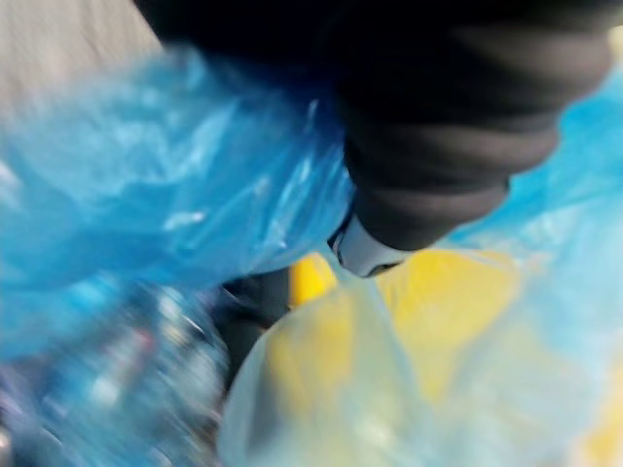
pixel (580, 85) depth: 44 millimeters.
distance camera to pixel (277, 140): 74 millimeters.
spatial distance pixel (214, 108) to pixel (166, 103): 10 millimeters.
